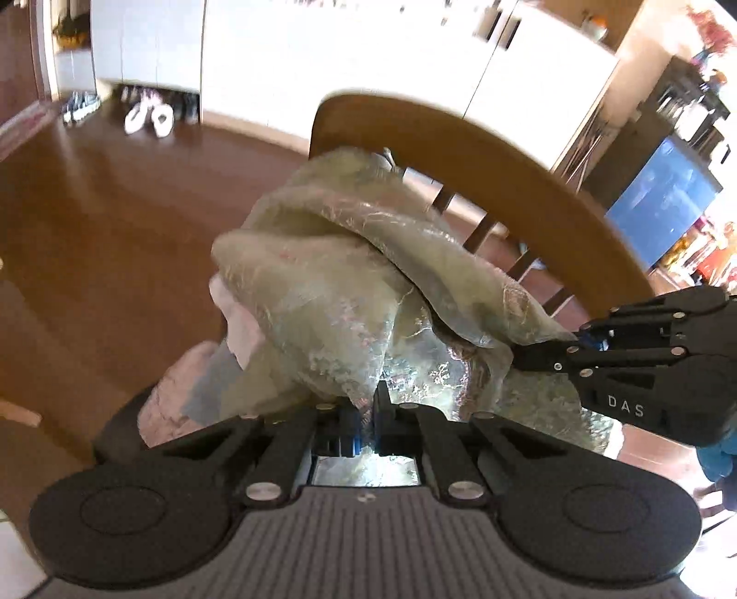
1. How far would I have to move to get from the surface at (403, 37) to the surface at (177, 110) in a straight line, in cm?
111.8 centimetres
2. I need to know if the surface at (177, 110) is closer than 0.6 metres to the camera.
no
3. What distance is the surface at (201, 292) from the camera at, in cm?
89.2 centimetres
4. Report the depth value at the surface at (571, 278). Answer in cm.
25.9 centimetres
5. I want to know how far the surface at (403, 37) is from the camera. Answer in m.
0.856 metres
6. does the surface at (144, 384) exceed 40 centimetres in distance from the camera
yes
